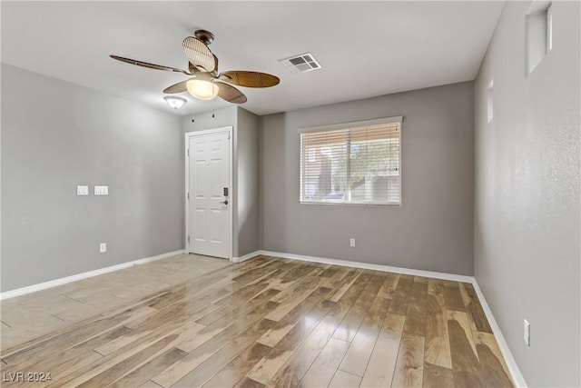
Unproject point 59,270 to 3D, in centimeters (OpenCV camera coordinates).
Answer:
(-296, 98, 334)

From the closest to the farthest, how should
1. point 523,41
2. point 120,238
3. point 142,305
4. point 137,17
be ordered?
point 523,41 < point 137,17 < point 142,305 < point 120,238

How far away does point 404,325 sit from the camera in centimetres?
231

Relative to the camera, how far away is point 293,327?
7.46 feet

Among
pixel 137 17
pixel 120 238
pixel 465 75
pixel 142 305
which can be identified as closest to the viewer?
pixel 137 17

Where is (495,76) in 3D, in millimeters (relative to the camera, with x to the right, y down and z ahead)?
(1807, -1033, 2299)

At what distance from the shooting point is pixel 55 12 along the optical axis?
2090 millimetres

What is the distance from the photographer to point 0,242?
9.40 ft

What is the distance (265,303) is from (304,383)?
1.21m

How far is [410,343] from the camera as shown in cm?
203

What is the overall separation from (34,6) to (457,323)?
4.36 meters

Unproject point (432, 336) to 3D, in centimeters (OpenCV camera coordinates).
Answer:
(116, 116, 213)

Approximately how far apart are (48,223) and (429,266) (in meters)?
4.99

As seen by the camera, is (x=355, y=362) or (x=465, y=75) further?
(x=465, y=75)

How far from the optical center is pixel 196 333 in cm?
217

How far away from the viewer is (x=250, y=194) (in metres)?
4.71

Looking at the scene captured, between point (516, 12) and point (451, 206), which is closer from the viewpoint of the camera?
point (516, 12)

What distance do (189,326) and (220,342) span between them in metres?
0.41

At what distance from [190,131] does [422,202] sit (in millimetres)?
4168

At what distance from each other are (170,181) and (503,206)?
4779mm

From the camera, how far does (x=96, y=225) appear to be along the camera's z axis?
372cm

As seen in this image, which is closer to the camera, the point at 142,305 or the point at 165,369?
the point at 165,369

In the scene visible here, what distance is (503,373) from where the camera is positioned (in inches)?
66.9
